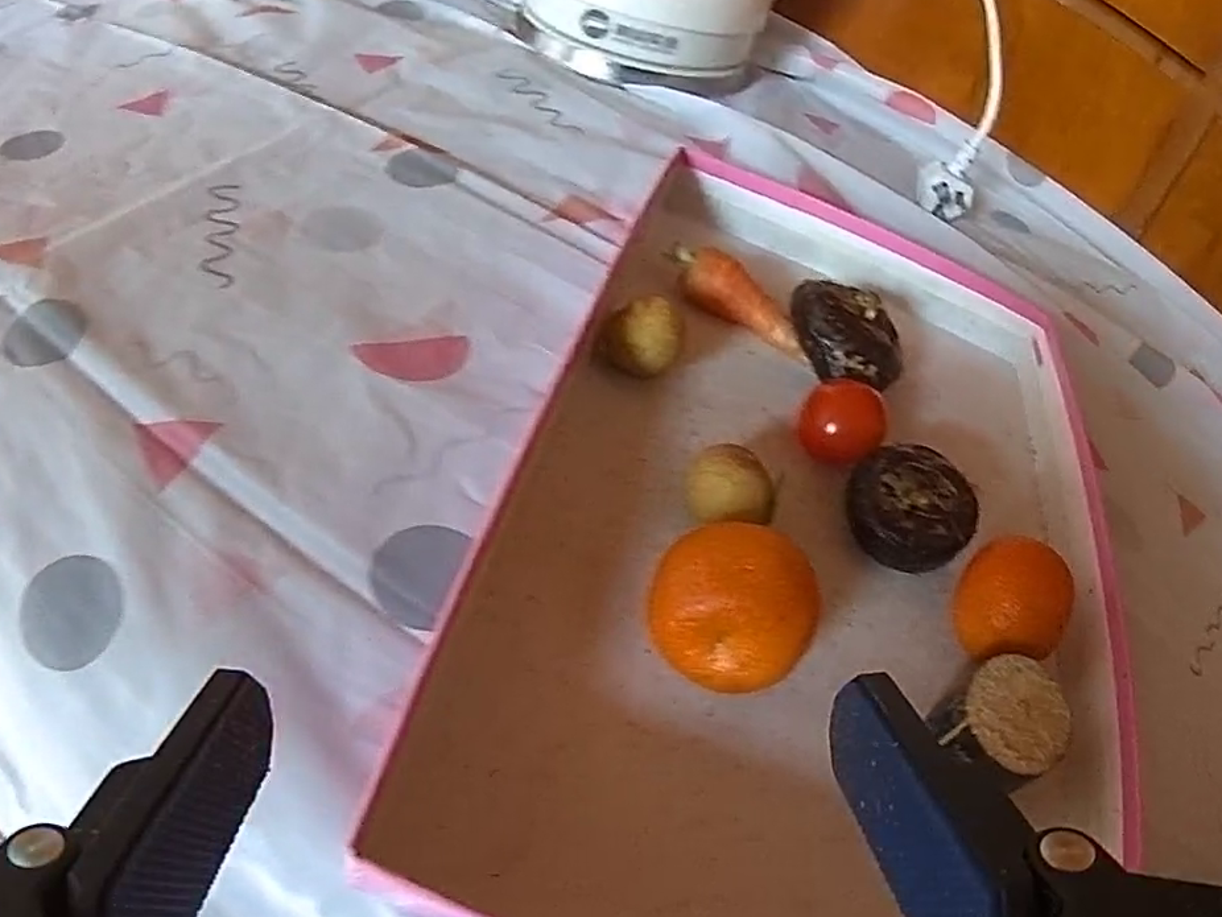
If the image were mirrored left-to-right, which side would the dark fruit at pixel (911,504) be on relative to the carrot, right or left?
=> left
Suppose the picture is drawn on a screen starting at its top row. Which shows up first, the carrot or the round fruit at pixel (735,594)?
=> the carrot
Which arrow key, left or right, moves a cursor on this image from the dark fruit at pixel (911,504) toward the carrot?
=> left
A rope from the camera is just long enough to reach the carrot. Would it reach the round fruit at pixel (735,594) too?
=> yes
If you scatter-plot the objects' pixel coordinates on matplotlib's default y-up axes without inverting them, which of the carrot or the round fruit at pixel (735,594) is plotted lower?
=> the carrot
